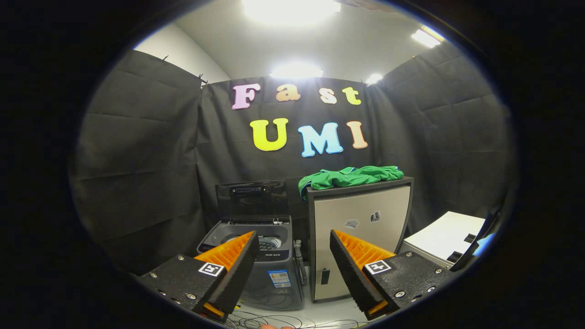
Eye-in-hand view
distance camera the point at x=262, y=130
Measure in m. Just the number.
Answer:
1.22
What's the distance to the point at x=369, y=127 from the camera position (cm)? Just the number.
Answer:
130
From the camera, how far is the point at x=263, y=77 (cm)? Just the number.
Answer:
123
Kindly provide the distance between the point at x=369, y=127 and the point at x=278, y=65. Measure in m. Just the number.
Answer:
2.17
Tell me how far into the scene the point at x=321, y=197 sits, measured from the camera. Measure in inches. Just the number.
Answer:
17
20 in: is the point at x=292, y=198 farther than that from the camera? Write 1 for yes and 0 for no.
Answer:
1
